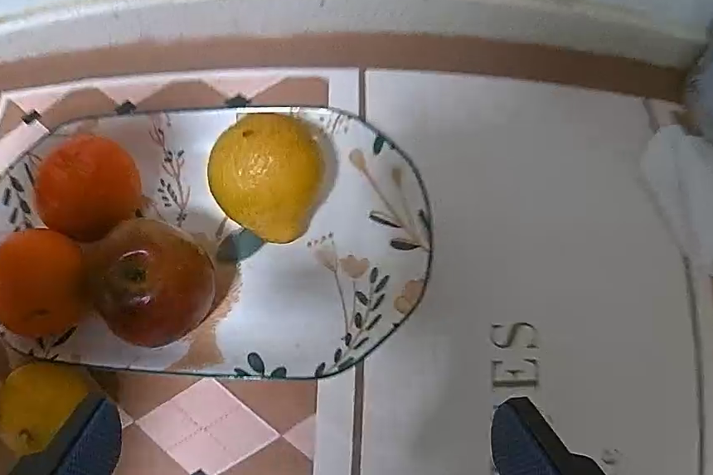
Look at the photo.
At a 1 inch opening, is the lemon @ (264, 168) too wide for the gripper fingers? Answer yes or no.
Yes
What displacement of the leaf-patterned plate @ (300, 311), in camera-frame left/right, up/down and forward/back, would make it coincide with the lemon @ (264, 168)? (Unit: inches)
Left by 0.7 inches / up by 2.8 inches / back by 1.3 inches
